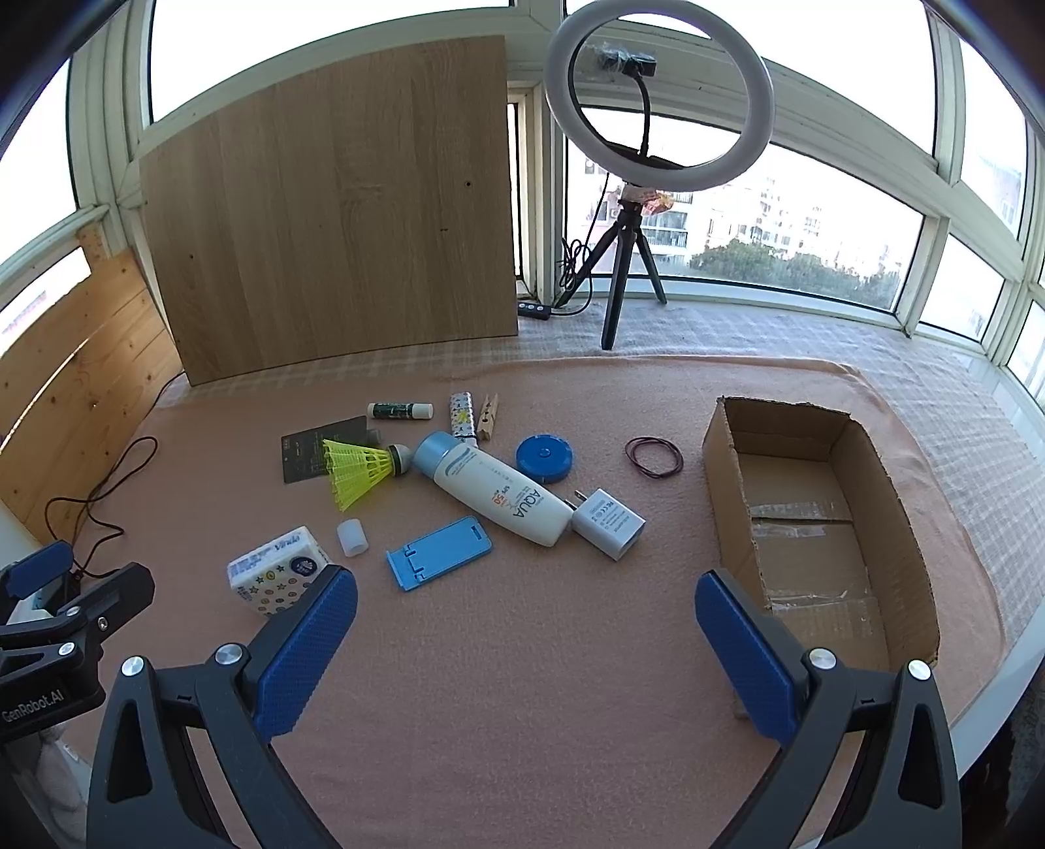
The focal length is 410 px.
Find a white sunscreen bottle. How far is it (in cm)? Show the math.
Pixel: (477, 479)
Edge pixels: (478, 512), (506, 464)
Span in pixels = sqrt((506 - 478)^2 + (512 - 464)^2) = 56 px
True span ≈ 4.4 cm
Depth = focal length * true span / span in pixels = 410 * 4.4 / 56 = 32.2 cm
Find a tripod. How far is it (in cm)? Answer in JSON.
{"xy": [626, 228], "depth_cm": 44.3}
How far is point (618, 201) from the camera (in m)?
0.421
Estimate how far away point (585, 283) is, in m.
0.596
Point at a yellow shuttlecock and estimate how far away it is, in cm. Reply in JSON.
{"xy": [357, 469], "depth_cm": 31.6}
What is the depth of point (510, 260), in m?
0.456
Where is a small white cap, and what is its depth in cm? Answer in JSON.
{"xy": [350, 531], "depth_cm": 30.4}
